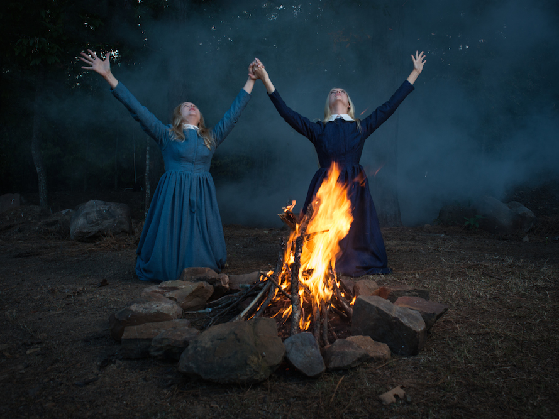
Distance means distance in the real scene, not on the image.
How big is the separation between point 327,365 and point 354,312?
16.8 inches

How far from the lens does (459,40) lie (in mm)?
9739

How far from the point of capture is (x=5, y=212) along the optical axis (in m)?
6.90

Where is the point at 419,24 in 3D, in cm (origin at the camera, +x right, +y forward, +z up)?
(355, 914, 474)

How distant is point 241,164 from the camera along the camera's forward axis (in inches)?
442

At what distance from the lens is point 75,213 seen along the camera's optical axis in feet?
17.5

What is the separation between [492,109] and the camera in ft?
32.6

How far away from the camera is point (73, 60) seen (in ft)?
22.5

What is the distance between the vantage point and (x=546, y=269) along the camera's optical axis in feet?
9.73

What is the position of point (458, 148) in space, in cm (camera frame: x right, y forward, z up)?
(477, 959, 163)

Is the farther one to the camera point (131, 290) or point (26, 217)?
point (26, 217)

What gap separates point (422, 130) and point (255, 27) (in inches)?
192

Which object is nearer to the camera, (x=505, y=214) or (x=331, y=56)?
(x=505, y=214)

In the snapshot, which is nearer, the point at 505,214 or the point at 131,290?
the point at 131,290

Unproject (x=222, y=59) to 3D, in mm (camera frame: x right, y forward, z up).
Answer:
(-1235, 7644, 3265)

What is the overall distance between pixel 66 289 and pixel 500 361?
2.98m

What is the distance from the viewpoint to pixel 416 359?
1639 millimetres

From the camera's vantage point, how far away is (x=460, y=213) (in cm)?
622

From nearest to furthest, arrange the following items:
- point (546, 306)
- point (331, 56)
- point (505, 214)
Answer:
point (546, 306), point (505, 214), point (331, 56)

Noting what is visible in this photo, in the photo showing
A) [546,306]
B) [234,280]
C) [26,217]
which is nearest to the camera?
[546,306]

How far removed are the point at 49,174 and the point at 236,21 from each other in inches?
512

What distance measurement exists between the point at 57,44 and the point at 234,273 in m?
4.88

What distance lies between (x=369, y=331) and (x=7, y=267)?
12.4 feet
